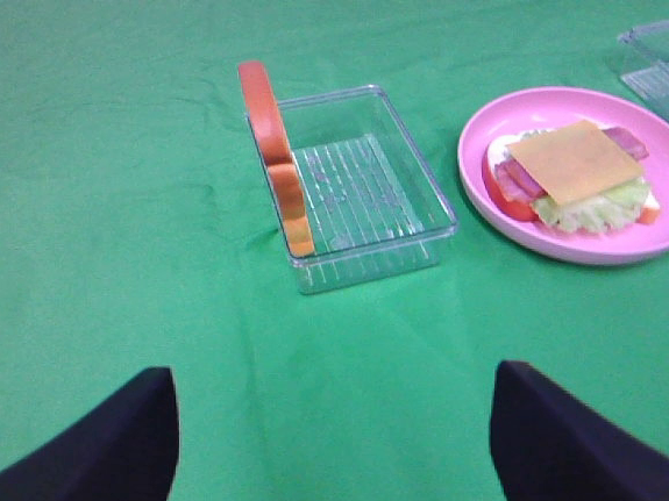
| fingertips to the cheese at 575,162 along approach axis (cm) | 39 |
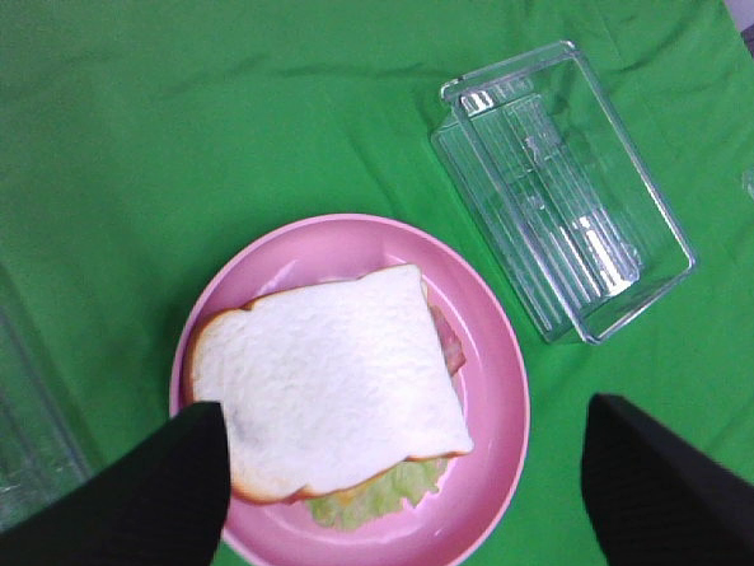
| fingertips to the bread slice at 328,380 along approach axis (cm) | 17 |
